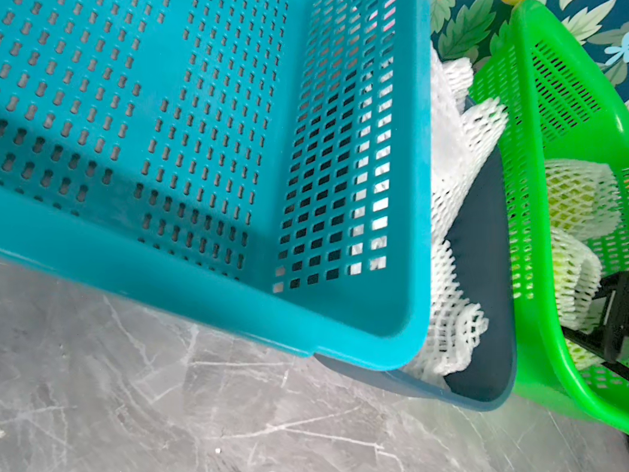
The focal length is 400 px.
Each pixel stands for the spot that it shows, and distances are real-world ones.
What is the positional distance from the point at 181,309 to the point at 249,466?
144mm

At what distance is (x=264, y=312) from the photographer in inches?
5.24

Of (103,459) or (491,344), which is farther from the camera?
(491,344)

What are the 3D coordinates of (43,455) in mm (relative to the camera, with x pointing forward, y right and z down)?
(158, -122, 93)

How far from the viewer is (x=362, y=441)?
0.895 ft

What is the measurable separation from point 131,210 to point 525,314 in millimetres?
271

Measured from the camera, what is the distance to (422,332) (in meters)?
0.178

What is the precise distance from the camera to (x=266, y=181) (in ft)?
0.940

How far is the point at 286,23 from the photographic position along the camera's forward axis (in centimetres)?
35.5

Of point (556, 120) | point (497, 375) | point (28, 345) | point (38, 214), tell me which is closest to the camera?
point (38, 214)

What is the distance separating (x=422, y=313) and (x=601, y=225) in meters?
0.357

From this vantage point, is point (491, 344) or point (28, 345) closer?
point (28, 345)

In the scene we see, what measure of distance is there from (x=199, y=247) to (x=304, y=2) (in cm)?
23.9

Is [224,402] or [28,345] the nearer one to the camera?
[28,345]

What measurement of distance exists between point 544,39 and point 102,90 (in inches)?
16.86

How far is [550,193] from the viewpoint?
45.8cm

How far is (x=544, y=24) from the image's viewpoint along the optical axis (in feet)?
1.463

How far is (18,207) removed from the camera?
3.75 inches

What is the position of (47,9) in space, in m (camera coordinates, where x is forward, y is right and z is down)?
(0.226, -0.154, -0.121)

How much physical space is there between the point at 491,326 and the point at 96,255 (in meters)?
0.286

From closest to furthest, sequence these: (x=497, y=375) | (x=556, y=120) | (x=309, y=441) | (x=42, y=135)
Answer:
(x=42, y=135) < (x=309, y=441) < (x=497, y=375) < (x=556, y=120)

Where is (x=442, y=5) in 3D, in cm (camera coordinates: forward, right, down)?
(46.5, 12.7, -21.9)

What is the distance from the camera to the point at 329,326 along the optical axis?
5.84 inches
